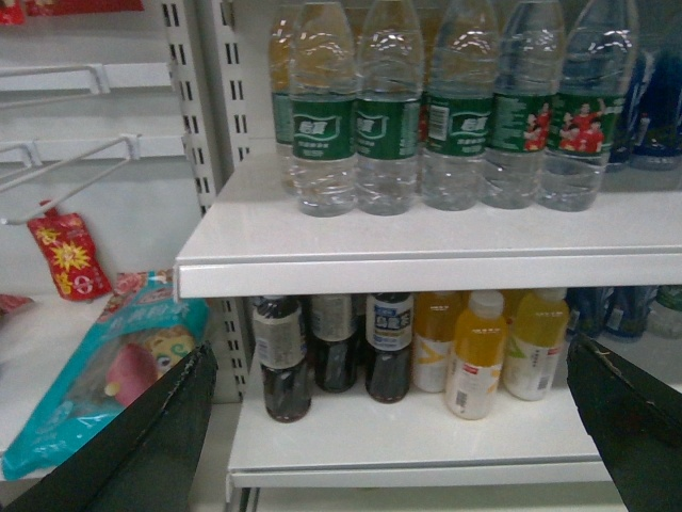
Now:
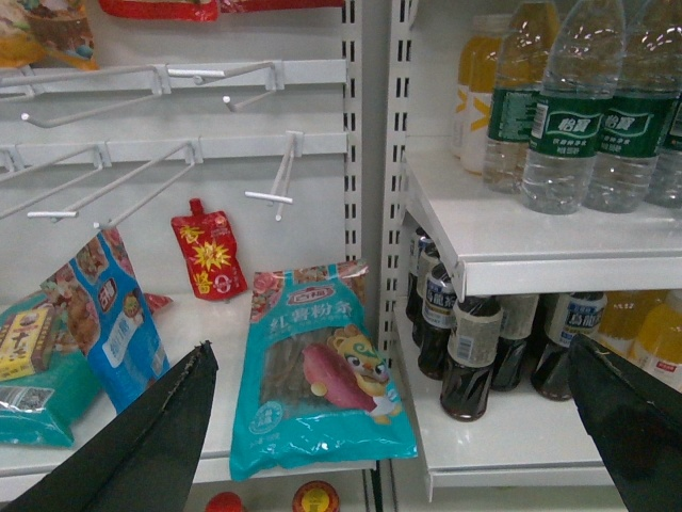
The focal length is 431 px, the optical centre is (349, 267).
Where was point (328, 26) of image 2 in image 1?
[153, 29]
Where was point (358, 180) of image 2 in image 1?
[211, 182]
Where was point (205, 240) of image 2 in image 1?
[63, 241]
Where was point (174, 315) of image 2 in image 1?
[31, 315]
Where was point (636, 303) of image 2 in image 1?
[451, 305]
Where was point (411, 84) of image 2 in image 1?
[245, 87]
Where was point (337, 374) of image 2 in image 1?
[137, 374]
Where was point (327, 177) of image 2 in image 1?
[177, 179]
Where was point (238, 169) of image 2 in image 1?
[84, 171]
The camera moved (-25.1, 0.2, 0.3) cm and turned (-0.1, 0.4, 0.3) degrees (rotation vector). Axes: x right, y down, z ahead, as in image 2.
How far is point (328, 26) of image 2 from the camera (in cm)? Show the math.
In image 1: (153, 29)
Lens distortion: small
Corrected for the turn = (153, 29) rotated by (0.1, -0.4, -0.3) degrees = (148, 28)
Shift in x = 148 - 328 = -180 px
Pixels from centre = 148 - 349 = -201 px
Depth = (focal length × move right - pixels from centre × move ahead) / shift = (431 × (-25.1) - (-201) × 0.3) / (-180) = (-10818.1 - (-60.3)) / (-180) = -10757.8 / (-180) = 59.8 cm
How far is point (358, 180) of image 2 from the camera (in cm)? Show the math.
In image 1: (211, 182)
Lens distortion: small
Corrected for the turn = (211, 182) rotated by (0.1, -0.4, -0.3) degrees = (207, 182)
Shift in x = 207 - 358 = -151 px
Pixels from centre = 207 - 349 = -142 px
Depth = (focal length × move right - pixels from centre × move ahead) / shift = (431 × (-25.1) - (-142) × 0.3) / (-151) = (-10818.1 - (-42.6)) / (-151) = -10775.5 / (-151) = 71.4 cm
